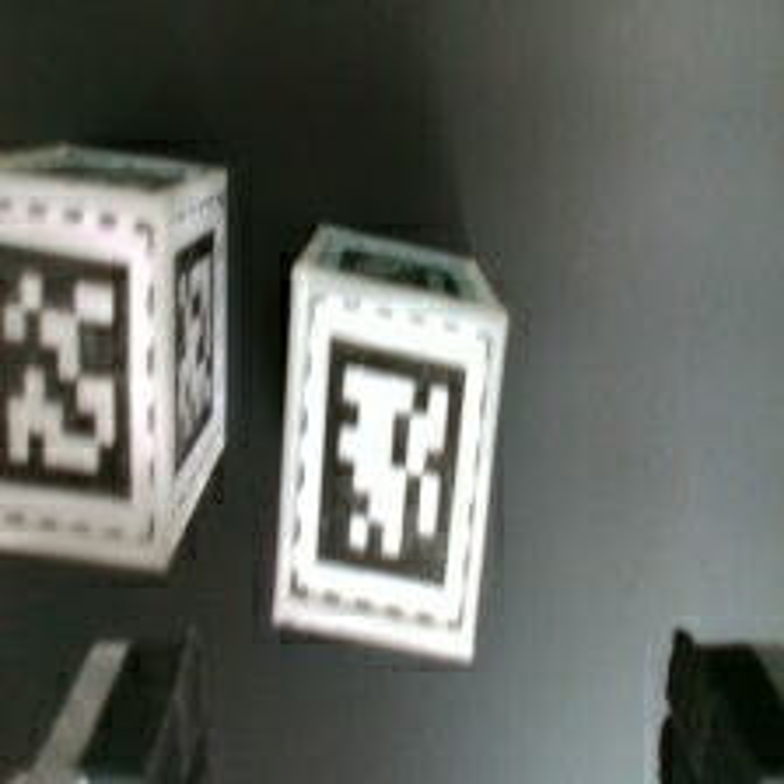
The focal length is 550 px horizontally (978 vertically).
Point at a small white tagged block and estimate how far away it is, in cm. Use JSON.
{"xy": [397, 348], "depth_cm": 8.0}
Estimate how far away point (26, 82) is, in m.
0.101
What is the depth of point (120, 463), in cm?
8.1
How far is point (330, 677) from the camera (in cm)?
12.0
